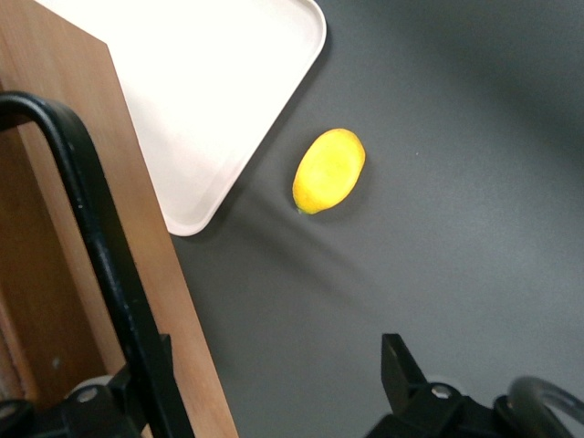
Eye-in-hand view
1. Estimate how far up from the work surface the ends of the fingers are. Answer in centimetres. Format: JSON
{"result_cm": 21.7}
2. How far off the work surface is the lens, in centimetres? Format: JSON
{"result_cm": 36.1}
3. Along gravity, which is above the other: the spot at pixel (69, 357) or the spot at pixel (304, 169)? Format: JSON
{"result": "spot at pixel (69, 357)"}
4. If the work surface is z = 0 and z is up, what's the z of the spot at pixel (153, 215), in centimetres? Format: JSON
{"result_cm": 17.7}
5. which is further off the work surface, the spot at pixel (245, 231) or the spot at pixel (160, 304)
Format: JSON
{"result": "spot at pixel (160, 304)"}
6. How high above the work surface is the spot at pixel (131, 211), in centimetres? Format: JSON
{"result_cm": 19.7}
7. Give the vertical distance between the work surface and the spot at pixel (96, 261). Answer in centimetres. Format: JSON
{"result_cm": 27.1}
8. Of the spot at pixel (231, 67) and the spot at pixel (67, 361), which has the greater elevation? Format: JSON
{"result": "spot at pixel (67, 361)"}
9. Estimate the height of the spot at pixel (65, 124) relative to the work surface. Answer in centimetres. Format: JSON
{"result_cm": 26.7}
